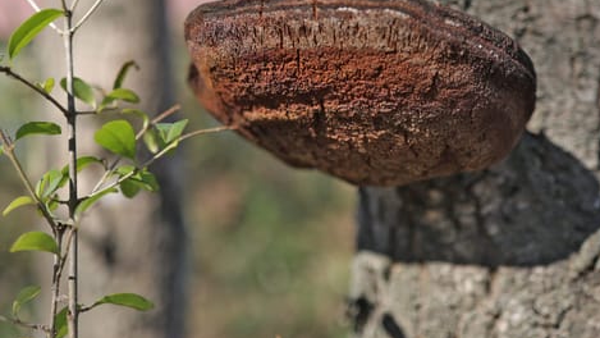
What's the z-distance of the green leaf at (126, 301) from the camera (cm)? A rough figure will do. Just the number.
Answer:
50
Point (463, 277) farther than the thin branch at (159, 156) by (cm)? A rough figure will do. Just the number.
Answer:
13
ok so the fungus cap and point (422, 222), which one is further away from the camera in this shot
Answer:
point (422, 222)
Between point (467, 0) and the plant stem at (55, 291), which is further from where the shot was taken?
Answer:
point (467, 0)
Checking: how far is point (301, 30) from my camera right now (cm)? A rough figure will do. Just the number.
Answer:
47
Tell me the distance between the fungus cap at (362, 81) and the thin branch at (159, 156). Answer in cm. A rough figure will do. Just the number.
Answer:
10
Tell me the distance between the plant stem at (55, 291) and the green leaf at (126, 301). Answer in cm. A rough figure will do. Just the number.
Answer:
3
